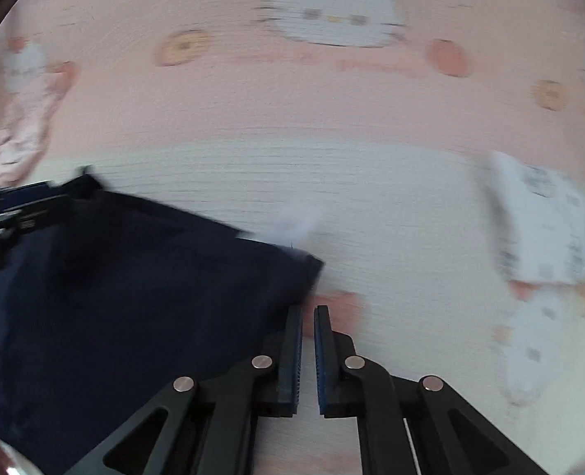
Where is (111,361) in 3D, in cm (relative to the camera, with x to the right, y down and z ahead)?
(-14.3, 9.2, 14.2)

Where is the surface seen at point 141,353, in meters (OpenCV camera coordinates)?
(-0.113, 0.083, 0.148)

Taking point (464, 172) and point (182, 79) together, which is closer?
point (464, 172)

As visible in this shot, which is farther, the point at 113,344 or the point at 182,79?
the point at 182,79

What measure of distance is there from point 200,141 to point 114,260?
0.469 feet

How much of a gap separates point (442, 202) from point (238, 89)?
0.261 meters

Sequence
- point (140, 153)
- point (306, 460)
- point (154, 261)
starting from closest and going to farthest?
point (306, 460)
point (154, 261)
point (140, 153)

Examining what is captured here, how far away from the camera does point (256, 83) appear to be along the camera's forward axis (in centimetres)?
27.0

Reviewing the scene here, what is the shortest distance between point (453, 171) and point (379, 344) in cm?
18.6

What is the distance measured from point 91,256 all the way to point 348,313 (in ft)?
0.725

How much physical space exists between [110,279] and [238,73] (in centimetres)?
28.4

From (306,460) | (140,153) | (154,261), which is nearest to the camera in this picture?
(306,460)

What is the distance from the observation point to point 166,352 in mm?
149

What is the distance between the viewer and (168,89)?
27.8cm

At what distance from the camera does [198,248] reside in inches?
7.13

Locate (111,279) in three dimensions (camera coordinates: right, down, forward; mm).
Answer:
(-149, 31, 168)

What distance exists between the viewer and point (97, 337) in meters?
0.147

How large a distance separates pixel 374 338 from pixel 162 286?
15.9cm

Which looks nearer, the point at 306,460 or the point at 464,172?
the point at 306,460

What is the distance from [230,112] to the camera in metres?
0.253

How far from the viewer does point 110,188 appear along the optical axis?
21.9 centimetres

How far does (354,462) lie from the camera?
124mm

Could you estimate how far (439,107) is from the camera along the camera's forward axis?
0.248 meters
